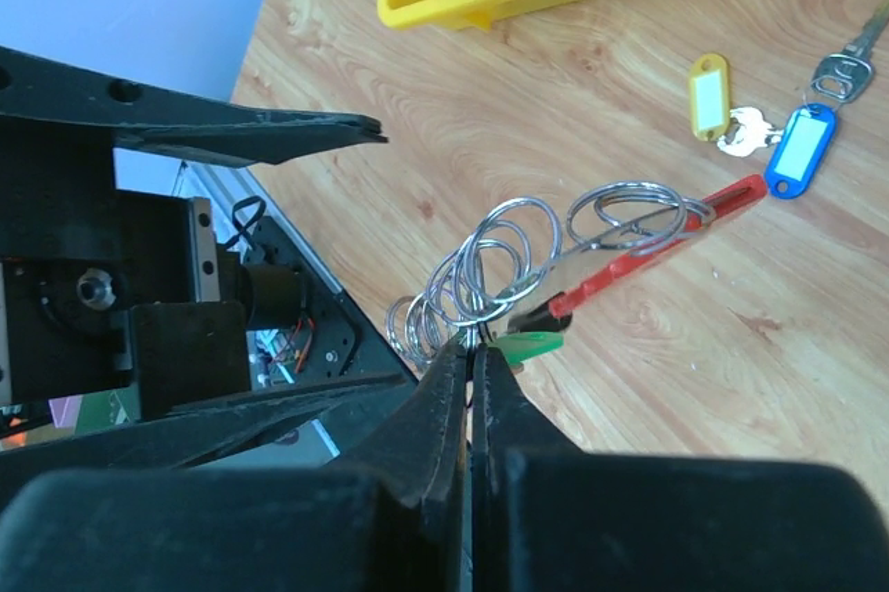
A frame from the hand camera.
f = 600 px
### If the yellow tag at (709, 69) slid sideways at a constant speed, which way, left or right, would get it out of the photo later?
Left

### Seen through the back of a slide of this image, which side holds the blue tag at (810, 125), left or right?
Left

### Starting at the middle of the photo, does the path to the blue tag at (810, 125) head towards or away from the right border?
Towards

